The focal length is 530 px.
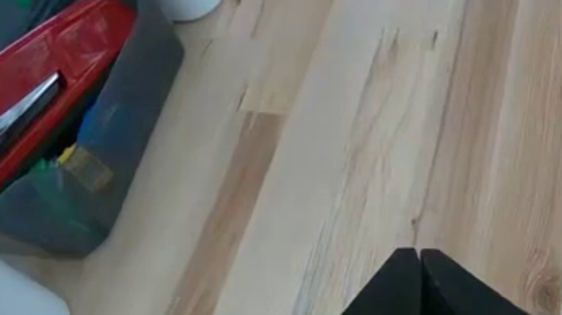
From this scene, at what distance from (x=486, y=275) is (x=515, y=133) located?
86mm

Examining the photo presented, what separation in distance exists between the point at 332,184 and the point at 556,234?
127mm

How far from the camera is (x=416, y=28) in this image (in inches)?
13.75

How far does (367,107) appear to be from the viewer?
0.33 meters

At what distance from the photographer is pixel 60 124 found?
0.37m

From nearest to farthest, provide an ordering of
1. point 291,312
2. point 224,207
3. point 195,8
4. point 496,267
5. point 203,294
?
point 496,267 → point 291,312 → point 203,294 → point 224,207 → point 195,8

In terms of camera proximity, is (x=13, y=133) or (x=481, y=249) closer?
(x=481, y=249)

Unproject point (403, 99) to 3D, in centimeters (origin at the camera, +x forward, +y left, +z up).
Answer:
(32.2, -7.7, 3.6)

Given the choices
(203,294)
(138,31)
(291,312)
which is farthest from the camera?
(138,31)

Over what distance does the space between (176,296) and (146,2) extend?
0.627ft

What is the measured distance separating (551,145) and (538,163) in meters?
0.01

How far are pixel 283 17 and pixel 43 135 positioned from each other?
180 mm

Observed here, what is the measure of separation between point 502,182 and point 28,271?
290 mm

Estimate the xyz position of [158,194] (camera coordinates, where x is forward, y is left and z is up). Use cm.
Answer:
(34.9, 7.5, -2.3)

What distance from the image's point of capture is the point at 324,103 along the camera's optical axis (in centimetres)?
34.3

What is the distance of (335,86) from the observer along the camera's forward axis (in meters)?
0.35

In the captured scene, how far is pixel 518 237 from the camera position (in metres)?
0.25

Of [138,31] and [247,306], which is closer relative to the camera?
[247,306]

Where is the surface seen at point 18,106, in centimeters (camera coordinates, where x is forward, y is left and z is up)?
(36.8, 16.4, 3.2)

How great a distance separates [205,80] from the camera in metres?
0.39

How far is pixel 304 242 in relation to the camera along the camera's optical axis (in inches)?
11.60

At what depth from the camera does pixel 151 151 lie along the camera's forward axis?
0.37 m

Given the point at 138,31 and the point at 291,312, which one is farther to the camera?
the point at 138,31
